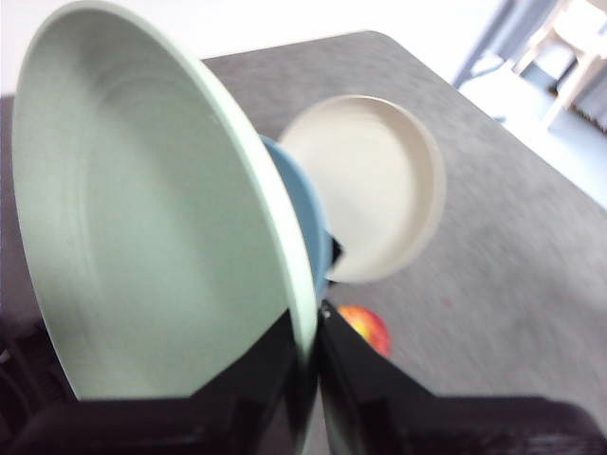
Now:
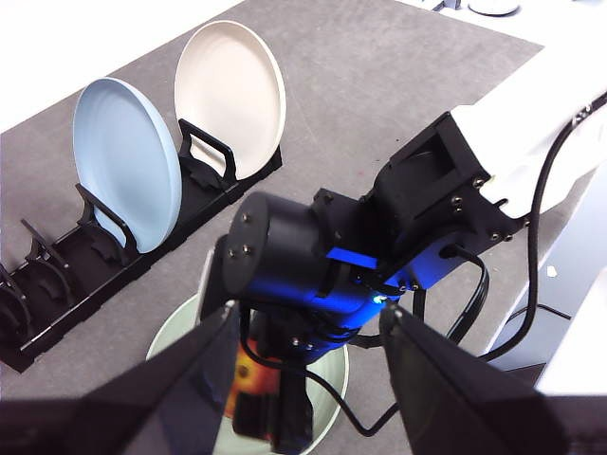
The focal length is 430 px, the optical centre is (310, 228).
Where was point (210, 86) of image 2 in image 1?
[324, 155]
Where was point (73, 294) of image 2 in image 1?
hidden
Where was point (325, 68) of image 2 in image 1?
hidden
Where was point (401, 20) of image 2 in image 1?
[480, 128]
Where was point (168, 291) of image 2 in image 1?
hidden
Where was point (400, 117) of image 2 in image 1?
[485, 245]
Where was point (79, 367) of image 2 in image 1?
out of view
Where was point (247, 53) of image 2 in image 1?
[392, 143]
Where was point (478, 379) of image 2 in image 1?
on the gripper
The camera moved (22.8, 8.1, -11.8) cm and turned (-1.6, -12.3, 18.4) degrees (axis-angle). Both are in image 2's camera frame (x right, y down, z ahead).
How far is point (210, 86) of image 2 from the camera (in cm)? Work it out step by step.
Match in image 1: (324, 155)
Lens distortion: small
Corrected for the turn = (324, 155) rotated by (1.6, 12.3, -18.4) degrees = (390, 125)
Parallax in x = 390 - 210 = 180 px
Pixels from centre = 390 - 310 = 80 px
Depth = (focal length × move right - pixels from centre × move ahead) / parallax = (430 × 22.8 - 80 × (-11.8)) / 180 = (9804 - (-944)) / 180 = 10748 / 180 = 59.7 cm
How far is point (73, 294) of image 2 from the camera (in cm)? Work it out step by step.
Match in image 1: hidden, so can't triangulate
Depth ≈ 49.0 cm
